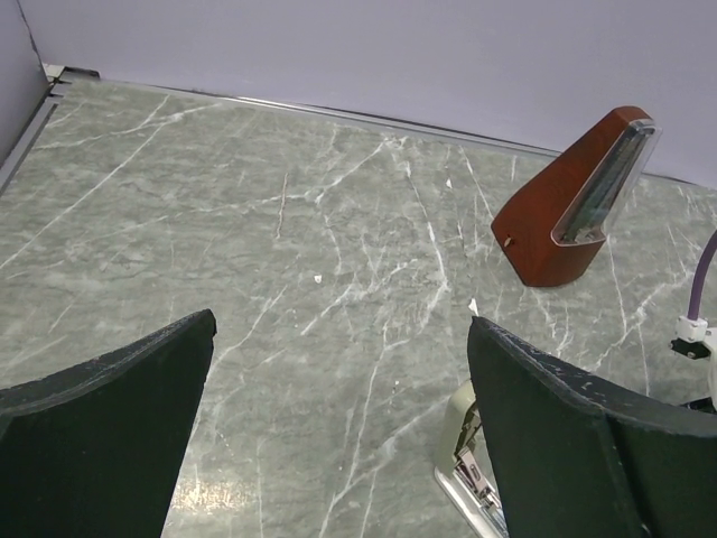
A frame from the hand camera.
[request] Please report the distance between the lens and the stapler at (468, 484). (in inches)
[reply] 14.1
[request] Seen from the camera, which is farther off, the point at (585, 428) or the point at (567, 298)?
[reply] point at (567, 298)
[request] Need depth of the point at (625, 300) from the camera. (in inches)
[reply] 21.8
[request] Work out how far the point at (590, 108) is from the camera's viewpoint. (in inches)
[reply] 26.3
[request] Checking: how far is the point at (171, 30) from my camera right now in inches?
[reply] 21.8
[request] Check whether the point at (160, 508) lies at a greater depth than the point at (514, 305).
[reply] No
